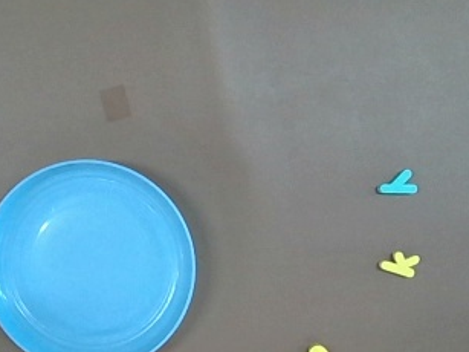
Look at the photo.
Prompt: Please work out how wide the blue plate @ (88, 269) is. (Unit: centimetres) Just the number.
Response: 19.9

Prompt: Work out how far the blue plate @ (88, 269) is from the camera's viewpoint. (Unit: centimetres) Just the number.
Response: 56.3

